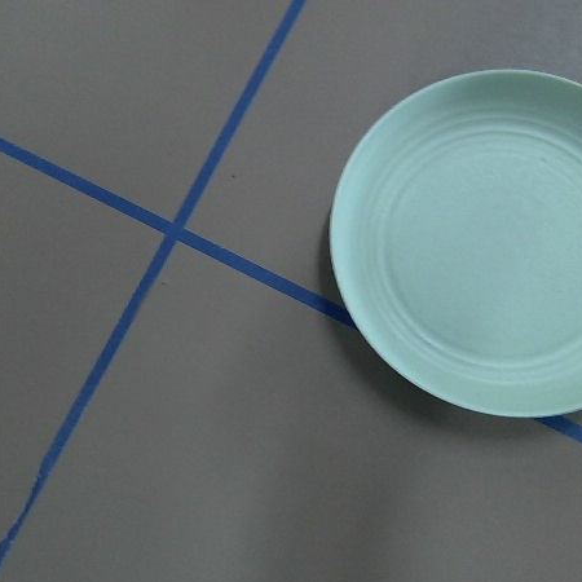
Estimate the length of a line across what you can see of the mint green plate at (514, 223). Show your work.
True span ≈ 23.2 cm
Opposite edges: (514, 70), (514, 415)
Apparent span = 415 - 70 = 345 px
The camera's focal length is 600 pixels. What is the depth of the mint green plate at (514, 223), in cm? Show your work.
Depth = focal length × true span / apparent span = 600 × 23.2 / 345 = 40.3 cm
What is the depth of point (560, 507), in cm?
38.6
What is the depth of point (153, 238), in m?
0.451
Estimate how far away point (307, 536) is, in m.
0.405
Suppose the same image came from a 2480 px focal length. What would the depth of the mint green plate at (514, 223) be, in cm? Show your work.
Depth = focal length × true span / apparent span = 2480 × 23.2 / 345 = 166.8 cm
